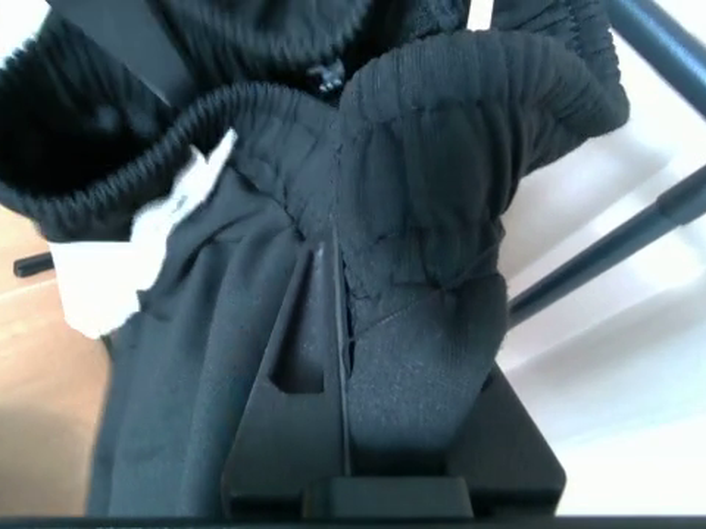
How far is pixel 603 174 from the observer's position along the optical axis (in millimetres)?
690

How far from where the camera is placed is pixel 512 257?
2.516 feet

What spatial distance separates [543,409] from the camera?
77.7 cm

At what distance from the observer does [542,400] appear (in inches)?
30.61

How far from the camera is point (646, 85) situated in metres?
0.629

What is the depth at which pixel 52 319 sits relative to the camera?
1195 millimetres

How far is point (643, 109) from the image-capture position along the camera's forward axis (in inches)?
25.14
